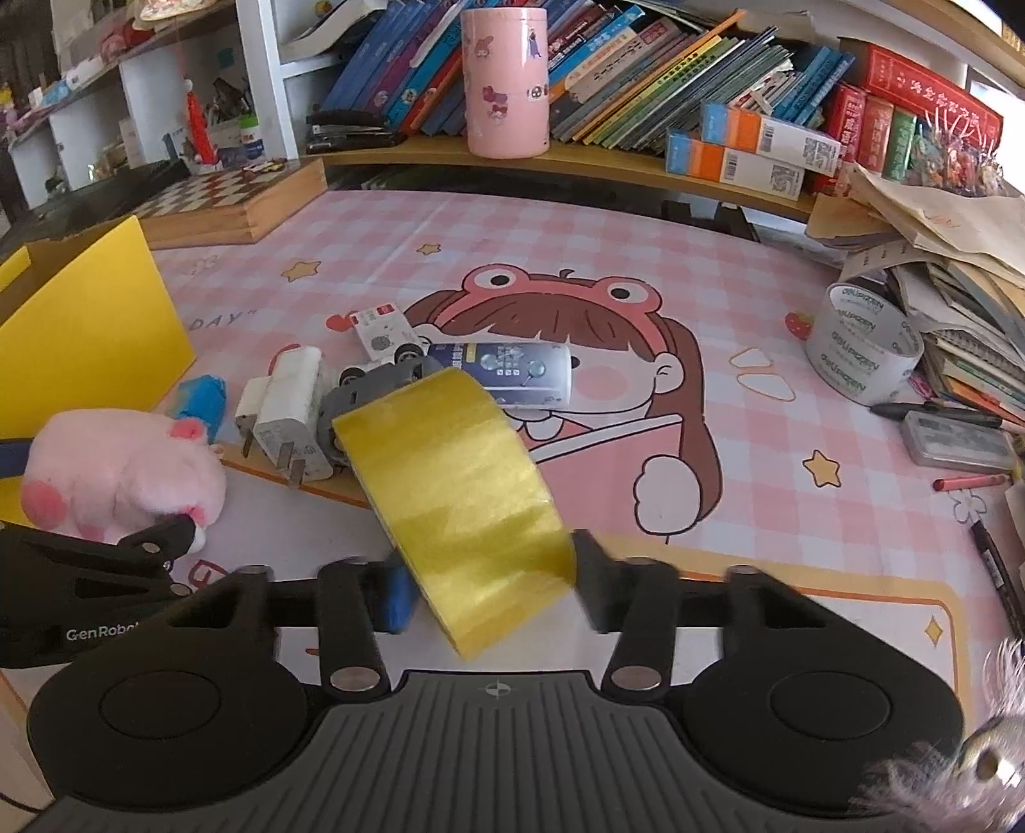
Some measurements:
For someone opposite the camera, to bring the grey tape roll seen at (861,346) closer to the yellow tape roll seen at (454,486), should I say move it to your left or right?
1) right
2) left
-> 1
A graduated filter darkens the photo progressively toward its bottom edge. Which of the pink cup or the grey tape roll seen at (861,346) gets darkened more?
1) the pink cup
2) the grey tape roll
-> 2
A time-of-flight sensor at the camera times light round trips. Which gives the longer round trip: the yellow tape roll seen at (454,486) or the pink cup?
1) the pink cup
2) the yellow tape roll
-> 1
